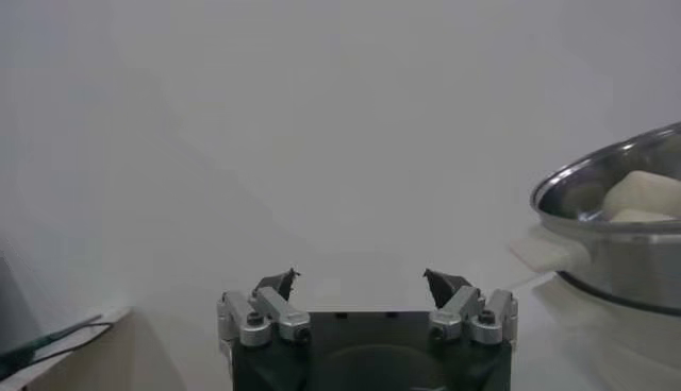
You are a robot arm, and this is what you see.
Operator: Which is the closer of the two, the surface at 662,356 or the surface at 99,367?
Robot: the surface at 662,356
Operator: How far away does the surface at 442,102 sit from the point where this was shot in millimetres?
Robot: 581 mm
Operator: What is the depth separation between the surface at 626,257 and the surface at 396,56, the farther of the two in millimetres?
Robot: 300 mm
